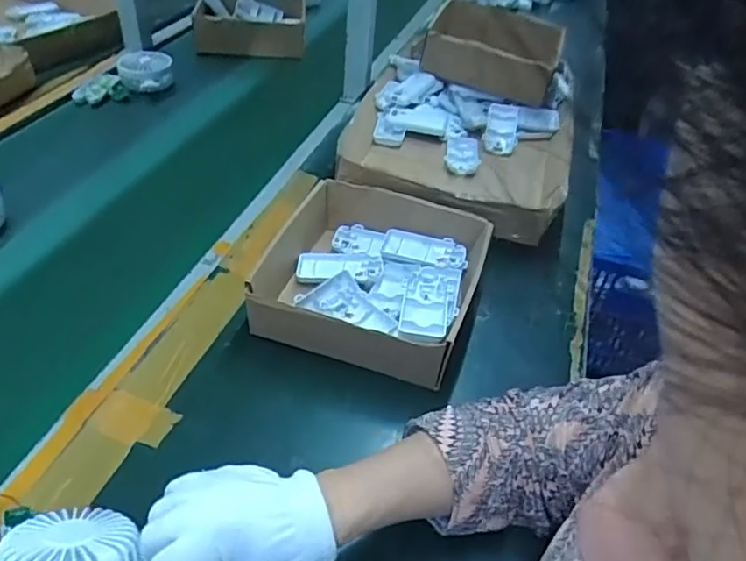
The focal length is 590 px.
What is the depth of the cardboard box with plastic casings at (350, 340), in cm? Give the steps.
Edge pixels: (268, 246), (469, 308)
True size ~ 22.9 cm
Apparent size = sqrt((469 - 268)**2 + (308 - 246)**2) = 210 px
Distance = focal length * true size / apparent size = 590 * 22.9 / 210 = 64.3 cm
